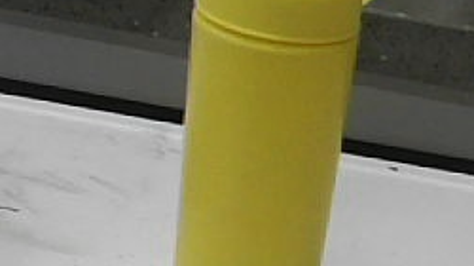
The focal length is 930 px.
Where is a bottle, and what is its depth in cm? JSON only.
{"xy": [279, 2], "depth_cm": 32.0}
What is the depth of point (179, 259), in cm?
39.1
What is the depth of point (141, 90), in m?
0.58
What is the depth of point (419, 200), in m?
0.55
